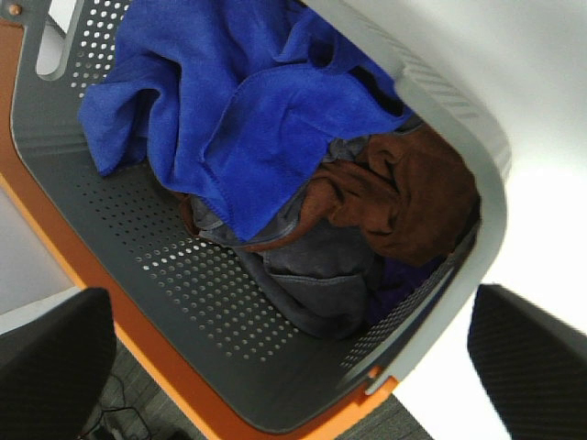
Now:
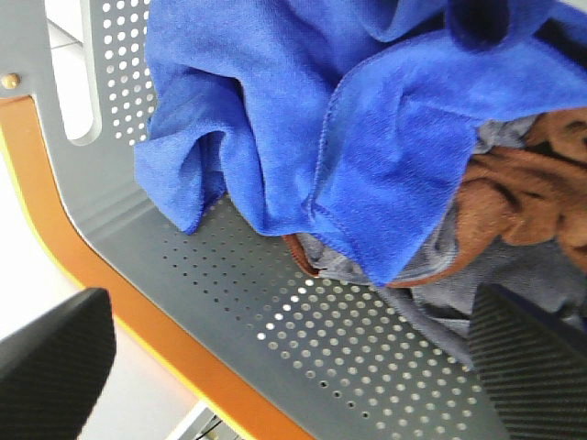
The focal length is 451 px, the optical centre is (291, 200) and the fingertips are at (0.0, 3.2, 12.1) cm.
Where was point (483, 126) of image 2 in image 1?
[333, 144]
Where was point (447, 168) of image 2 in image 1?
[304, 164]
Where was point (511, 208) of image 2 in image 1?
[337, 198]
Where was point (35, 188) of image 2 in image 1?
out of view
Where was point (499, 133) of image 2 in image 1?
[341, 150]
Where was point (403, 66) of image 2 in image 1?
[290, 87]
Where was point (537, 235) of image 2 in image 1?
[349, 220]
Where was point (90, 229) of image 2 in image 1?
[24, 146]
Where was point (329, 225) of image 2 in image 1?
[217, 192]
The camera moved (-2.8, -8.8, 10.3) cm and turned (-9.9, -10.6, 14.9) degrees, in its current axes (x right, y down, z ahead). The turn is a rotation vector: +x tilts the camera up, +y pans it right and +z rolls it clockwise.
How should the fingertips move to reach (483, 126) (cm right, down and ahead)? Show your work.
Match in image 1: (333, 144)
Lens distortion: small
Corrected for the turn = (333, 144) rotated by (9.9, 10.6, -14.9) degrees = (394, 39)
Disparity in x = 394 - 483 = -89 px
Pixels from centre = 394 - 291 = 103 px
Depth = (focal length * move right - pixels from centre * move ahead) / disparity = (451 * (-2.8) - 103 * 10.3) / (-89) = (-1262.8 - 1060.9) / (-89) = -2323.7 / (-89) = 26.1 cm
Right of the camera = (x - centre x) * depth / focal length = (483 - 291) * 26.1 / 451 = 11.1 cm
Down from the camera = (y - centre y) * depth / focal length = (126 - 200) * 26.1 / 451 = -4.3 cm
From the fingertips = (right, down, depth) - fingertips = (11.1, -4.3, 26.1) - (0.0, 3.2, 12.1) = (11.1, -7.5, 14.0) cm
Is that point where the fingertips would close? no
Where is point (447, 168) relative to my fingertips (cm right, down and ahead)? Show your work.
Match in image 1: (304, 164)
Lens distortion: small
Corrected for the turn = (304, 164) rotated by (9.9, 10.6, -14.9) degrees = (369, 69)
Disparity in y = 69 - 168 = -99 px
Pixels from centre = 69 - 200 = -131 px
Depth = (focal length * move down - pixels from centre * move ahead) / disparity = (451 * (-8.8) - (-131) * 10.3) / (-99) = (-3968.8 - (-1349.3)) / (-99) = -2619.5 / (-99) = 26.5 cm
Right of the camera = (x - centre x) * depth / focal length = (447 - 291) * 26.5 / 451 = 9.2 cm
Down from the camera = (y - centre y) * depth / focal length = (168 - 200) * 26.5 / 451 = -1.9 cm
From the fingertips = (right, down, depth) - fingertips = (9.2, -1.9, 26.5) - (0.0, 3.2, 12.1) = (9.2, -5.1, 14.4) cm
Is that point where the fingertips would close? no
